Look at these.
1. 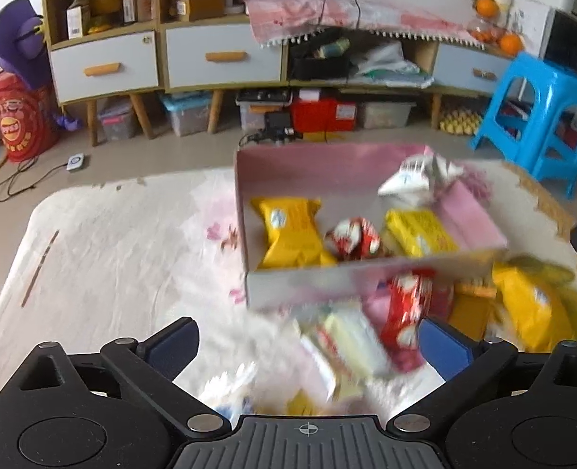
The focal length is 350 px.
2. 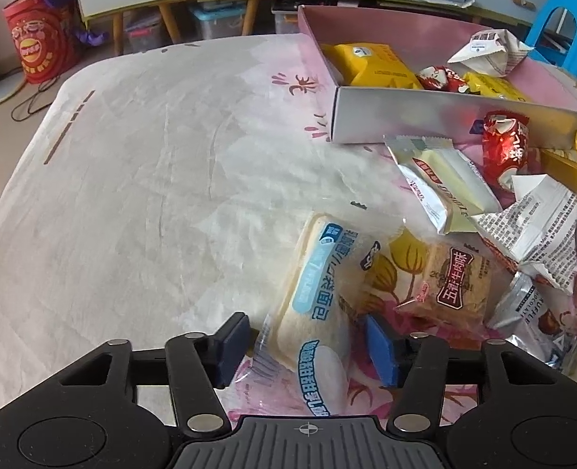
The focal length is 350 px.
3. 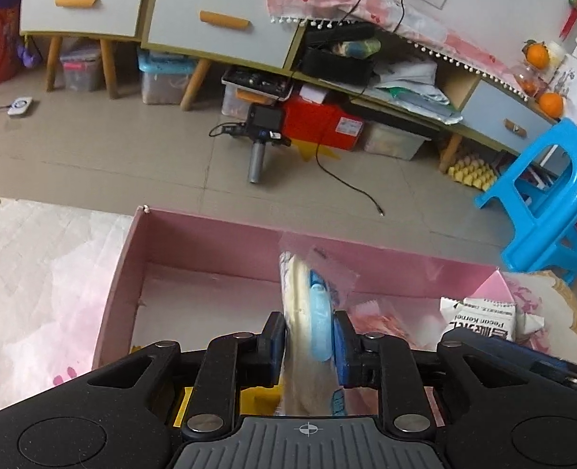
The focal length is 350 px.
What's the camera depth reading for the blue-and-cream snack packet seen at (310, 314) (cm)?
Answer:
It's roughly 13.3 cm from the lens.
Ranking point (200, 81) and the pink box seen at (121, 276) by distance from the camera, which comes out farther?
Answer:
Point (200, 81) lies farther out.
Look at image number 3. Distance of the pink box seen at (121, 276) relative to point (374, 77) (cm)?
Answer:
Close to 92.6 cm.
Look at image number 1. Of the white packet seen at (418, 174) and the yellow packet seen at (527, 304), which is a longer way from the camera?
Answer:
My answer is the white packet.
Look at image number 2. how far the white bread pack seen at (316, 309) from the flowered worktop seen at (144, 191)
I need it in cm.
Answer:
They're about 14.4 cm apart.
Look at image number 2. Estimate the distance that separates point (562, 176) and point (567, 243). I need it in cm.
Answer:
About 12.6 cm.
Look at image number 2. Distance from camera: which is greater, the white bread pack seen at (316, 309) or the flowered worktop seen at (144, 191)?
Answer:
The flowered worktop is further away.
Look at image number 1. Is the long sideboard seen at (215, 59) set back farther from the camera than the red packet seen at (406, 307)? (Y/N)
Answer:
Y
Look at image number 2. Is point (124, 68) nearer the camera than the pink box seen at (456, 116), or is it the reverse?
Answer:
That would be the pink box seen at (456, 116).
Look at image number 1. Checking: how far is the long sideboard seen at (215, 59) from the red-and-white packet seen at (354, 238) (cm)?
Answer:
Looks like 90.0 cm.
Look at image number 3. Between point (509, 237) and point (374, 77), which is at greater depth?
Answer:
Point (509, 237) is more distant.
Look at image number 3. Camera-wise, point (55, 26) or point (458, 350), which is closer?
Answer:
Point (458, 350) is closer to the camera.
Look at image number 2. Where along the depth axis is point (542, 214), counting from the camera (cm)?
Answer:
Maybe 15.5 cm.
